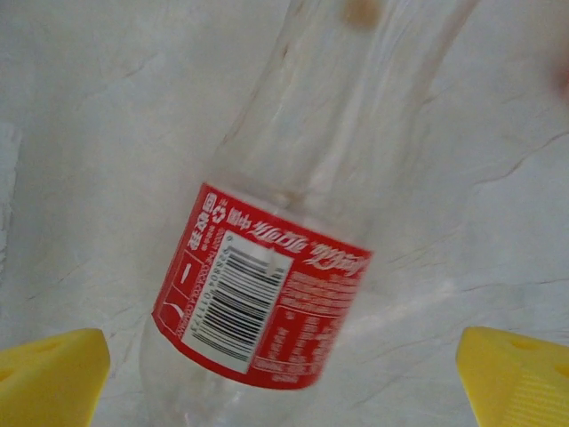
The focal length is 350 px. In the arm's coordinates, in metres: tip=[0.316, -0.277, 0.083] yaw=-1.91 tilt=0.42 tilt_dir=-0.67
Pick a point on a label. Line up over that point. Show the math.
Label: at (253, 302)
Going straight down, the gripper lands at: (281, 344)
Error right in the picture ≈ -0.007 m
Error up in the picture ≈ 0.012 m
Picture right, in the arm's axes = (cos(yaw), sin(yaw)) = (cos(-1.91), sin(-1.91)) = (-0.333, -0.943)
Picture up, in the arm's axes = (-sin(yaw), cos(yaw)) = (0.943, -0.333)
Move = error right × picture right + error up × picture up = -0.007 × (-0.333, -0.943) + 0.012 × (0.943, -0.333) = (0.014, 0.003) m
Goal = tip + move = (0.316, -0.277) + (0.014, 0.003) = (0.330, -0.274) m
Distance to move = √(0.014² + 0.003²) = 0.014 m
Lined up already (within 0.02 m)? 0.014 < 0.02, so yes
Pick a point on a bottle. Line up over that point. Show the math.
Bottle: at (271, 260)
Going straight down, the gripper lands at: (281, 344)
Error right in the picture ≈ -0.003 m
Error up in the picture ≈ 0.023 m
Picture right, in the arm's axes = (cos(yaw), sin(yaw)) = (cos(-1.91), sin(-1.91)) = (-0.333, -0.943)
Picture up, in the arm's axes = (-sin(yaw), cos(yaw)) = (0.943, -0.333)
Move = error right × picture right + error up × picture up = -0.003 × (-0.333, -0.943) + 0.023 × (0.943, -0.333) = (0.023, -0.005) m
Goal = tip + move = (0.316, -0.277) + (0.023, -0.005) = (0.339, -0.282) m
Distance to move = √(0.023² + (-0.005)²) = 0.024 m
Lined up already (within 0.02 m)? 0.024 ≥ 0.02, so no
